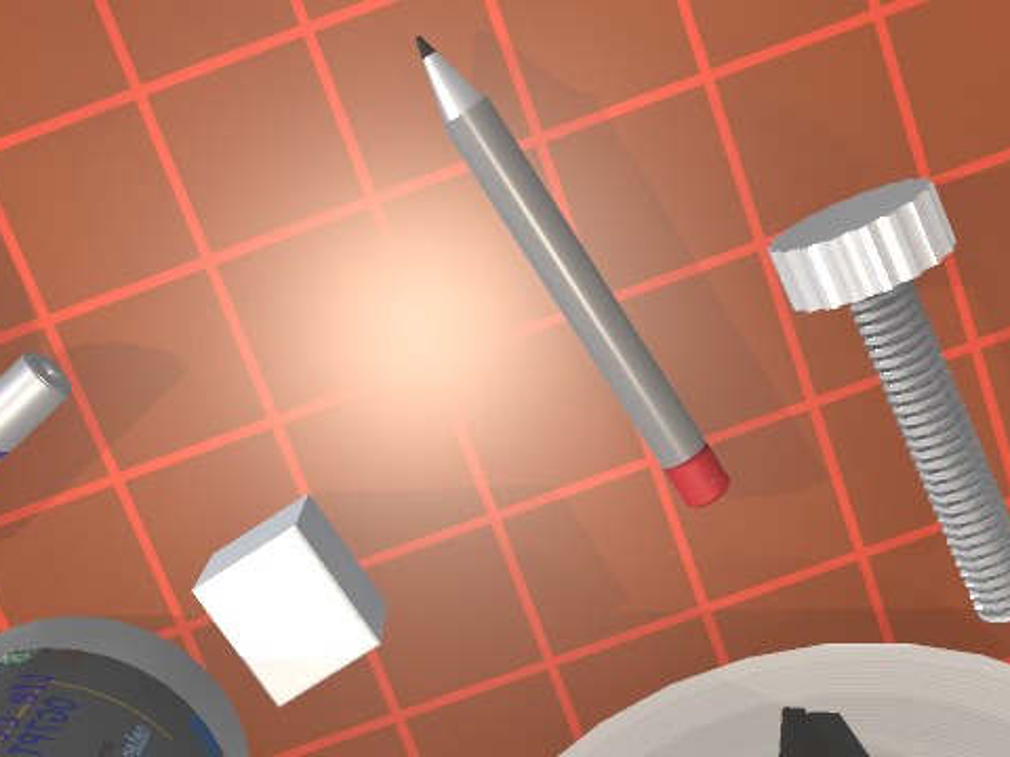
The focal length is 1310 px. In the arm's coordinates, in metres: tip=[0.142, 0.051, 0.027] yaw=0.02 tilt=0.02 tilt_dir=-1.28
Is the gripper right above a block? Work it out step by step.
Block: pixel (293, 600)
Spot straight below the gripper: (412, 426)
Error right in the picture ≈ -0.020 m
Error up in the picture ≈ -0.027 m
Picture right, in the arm's axes = (cos(yaw), sin(yaw)) = (cos(0.02), sin(0.02)) = (1.000, 0.020)
Picture up, in the arm's axes = (-sin(yaw), cos(yaw)) = (-0.020, 1.000)
Move = error right * picture right + error up * picture up = -0.020 * (1.000, 0.020) + (-0.027) * (-0.020, 1.000) = (-0.019, -0.027) m
Goal = tip + move = (0.142, 0.051) + (-0.019, -0.027) = (0.123, 0.024) m
Distance to move = sqrt((-0.019)^2 + (-0.027)^2) = 0.033 m
Lined up (within 0.02 m)? 0.033 >= 0.02, so no
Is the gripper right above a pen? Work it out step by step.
Pen: pixel (575, 282)
Spot straight below the gripper: (412, 426)
Error right in the picture ≈ 0.028 m
Error up in the picture ≈ 0.028 m
Picture right, in the arm's axes = (cos(yaw), sin(yaw)) = (cos(0.02), sin(0.02)) = (1.000, 0.020)
Picture up, in the arm's axes = (-sin(yaw), cos(yaw)) = (-0.020, 1.000)
Move = error right * picture right + error up * picture up = 0.028 * (1.000, 0.020) + 0.028 * (-0.020, 1.000) = (0.027, 0.029) m
Goal = tip + move = (0.142, 0.051) + (0.027, 0.029) = (0.169, 0.080) m
Distance to move = sqrt(0.027^2 + 0.029^2) = 0.040 m
Lined up (within 0.02 m)? 0.040 >= 0.02, so no
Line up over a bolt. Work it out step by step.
Bolt: pixel (912, 369)
Spot straight below the gripper: (412, 426)
Error right in the picture ≈ 0.084 m
Error up in the picture ≈ 0.016 m
Picture right, in the arm's axes = (cos(yaw), sin(yaw)) = (cos(0.02), sin(0.02)) = (1.000, 0.020)
Picture up, in the arm's axes = (-sin(yaw), cos(yaw)) = (-0.020, 1.000)
Move = error right * picture right + error up * picture up = 0.084 * (1.000, 0.020) + 0.016 * (-0.020, 1.000) = (0.084, 0.018) m
Goal = tip + move = (0.142, 0.051) + (0.084, 0.018) = (0.226, 0.069) m
Distance to move = sqrt(0.084^2 + 0.018^2) = 0.086 m
Lined up to begin with (within 0.02 m)? 0.086 >= 0.02, so no
